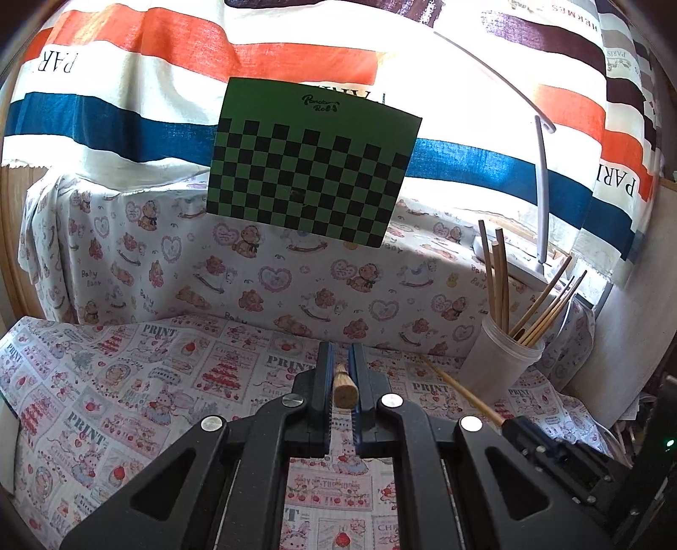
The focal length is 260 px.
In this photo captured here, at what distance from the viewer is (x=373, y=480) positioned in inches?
6.76

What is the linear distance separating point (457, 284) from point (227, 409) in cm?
28.5

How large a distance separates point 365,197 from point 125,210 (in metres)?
0.281

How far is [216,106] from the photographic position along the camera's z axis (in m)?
0.229

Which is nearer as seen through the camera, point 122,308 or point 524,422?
point 524,422

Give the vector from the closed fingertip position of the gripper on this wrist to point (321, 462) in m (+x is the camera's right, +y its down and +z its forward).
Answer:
(-0.013, 0.116, 0.049)

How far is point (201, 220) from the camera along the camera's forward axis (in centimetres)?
24.1

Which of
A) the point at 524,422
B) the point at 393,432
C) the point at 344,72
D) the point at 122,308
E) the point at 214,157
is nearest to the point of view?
the point at 393,432

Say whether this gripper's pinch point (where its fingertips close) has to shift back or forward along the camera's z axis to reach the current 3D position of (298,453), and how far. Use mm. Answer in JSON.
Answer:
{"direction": "back", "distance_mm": 67}

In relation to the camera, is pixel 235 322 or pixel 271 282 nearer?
pixel 271 282

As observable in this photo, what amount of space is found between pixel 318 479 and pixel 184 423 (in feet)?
0.399

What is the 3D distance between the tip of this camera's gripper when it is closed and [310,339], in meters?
0.190

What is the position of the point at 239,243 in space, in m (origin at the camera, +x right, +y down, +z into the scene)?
(-0.104, -0.042, 0.260)

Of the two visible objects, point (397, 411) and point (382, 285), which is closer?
point (397, 411)

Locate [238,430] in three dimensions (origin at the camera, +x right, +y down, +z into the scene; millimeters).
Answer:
(-29, 43, 63)

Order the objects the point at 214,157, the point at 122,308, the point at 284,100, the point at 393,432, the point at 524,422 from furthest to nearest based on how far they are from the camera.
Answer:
the point at 122,308, the point at 214,157, the point at 284,100, the point at 524,422, the point at 393,432

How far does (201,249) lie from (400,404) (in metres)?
0.257

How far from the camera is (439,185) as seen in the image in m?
0.349

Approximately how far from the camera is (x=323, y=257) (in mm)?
269

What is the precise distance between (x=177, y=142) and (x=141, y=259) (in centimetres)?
15.1

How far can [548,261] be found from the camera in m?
0.421

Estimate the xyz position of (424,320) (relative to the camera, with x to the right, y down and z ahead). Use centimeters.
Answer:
(11.3, 4.8, 31.9)

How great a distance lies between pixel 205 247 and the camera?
25.4cm

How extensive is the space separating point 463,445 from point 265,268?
0.251m

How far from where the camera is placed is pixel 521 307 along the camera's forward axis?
0.315 m

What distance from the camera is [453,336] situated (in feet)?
1.096

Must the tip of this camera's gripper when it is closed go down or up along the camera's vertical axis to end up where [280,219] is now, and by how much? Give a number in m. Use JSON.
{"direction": "up", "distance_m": 0.092}
